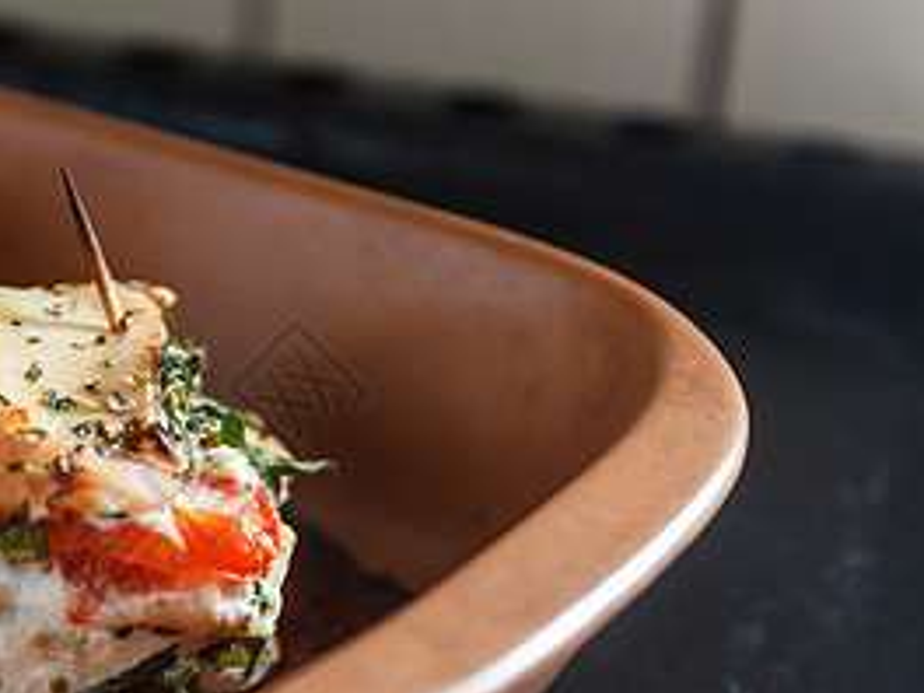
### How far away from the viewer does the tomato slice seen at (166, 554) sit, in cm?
45.5 centimeters or so.

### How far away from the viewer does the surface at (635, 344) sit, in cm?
52.3 centimeters or so.

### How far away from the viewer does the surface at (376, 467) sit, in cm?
57.1 centimeters or so.

